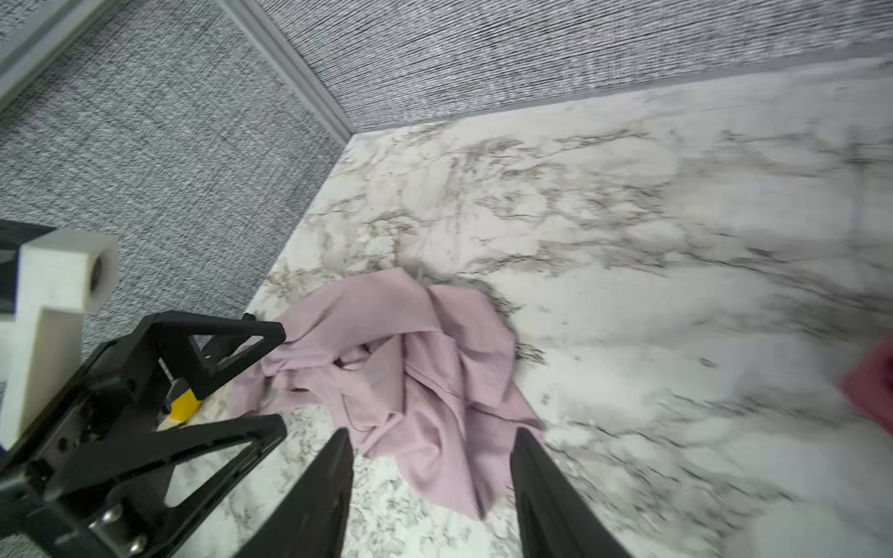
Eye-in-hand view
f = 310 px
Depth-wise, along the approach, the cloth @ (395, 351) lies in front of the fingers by 0.18 meters.
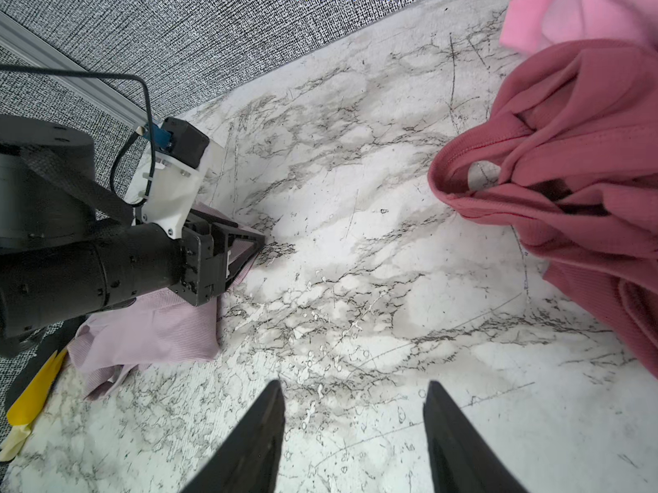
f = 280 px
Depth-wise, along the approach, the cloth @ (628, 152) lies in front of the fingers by 0.06 meters.
